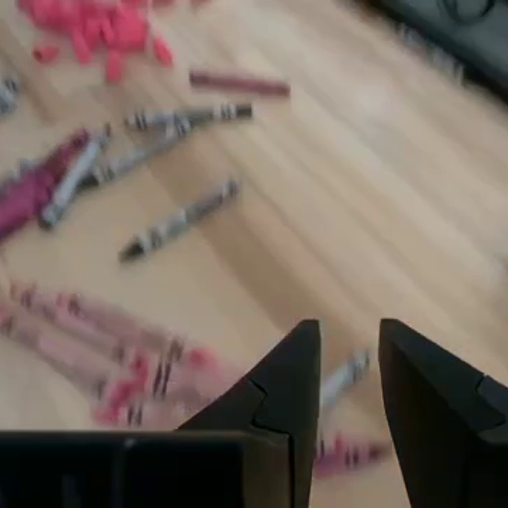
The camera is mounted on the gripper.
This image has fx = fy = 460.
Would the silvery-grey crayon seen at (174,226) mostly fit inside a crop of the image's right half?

no

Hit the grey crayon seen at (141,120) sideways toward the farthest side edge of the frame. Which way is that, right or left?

right

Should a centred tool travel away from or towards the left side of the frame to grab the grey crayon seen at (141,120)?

towards

